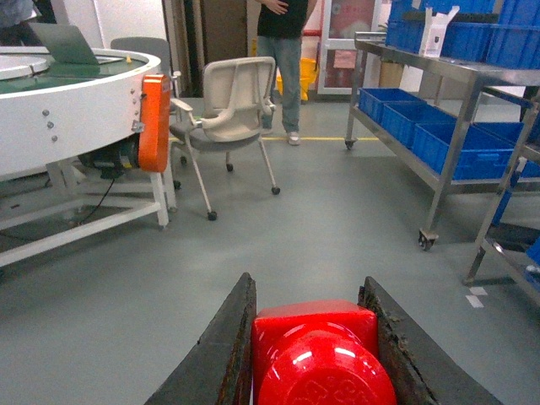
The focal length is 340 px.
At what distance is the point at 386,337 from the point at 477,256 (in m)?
1.643

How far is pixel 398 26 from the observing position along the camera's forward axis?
223.1cm

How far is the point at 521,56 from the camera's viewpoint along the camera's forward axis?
4.760 ft

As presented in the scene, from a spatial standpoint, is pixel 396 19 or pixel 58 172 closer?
pixel 58 172

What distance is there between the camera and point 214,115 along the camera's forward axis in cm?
174.4

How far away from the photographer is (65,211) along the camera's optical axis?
6.270 feet

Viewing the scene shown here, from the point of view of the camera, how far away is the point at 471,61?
1.719m

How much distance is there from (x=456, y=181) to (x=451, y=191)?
5.0 cm

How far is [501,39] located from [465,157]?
573 millimetres

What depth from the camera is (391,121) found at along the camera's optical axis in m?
2.152

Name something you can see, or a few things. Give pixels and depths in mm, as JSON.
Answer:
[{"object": "red block", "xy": [320, 359], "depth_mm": 67}, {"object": "shelf", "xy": [467, 71], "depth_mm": 1373}]

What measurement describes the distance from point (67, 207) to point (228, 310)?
6.714 feet

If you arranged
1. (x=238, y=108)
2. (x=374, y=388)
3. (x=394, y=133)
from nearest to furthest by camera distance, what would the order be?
1. (x=374, y=388)
2. (x=238, y=108)
3. (x=394, y=133)

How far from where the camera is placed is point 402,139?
203.5 cm

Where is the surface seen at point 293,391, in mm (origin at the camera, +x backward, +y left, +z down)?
(-60, -3, 32)

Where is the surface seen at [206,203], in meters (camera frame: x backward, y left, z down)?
(-1.948, 0.388, -0.044)

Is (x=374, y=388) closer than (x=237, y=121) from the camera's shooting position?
Yes

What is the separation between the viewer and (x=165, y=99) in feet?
5.075
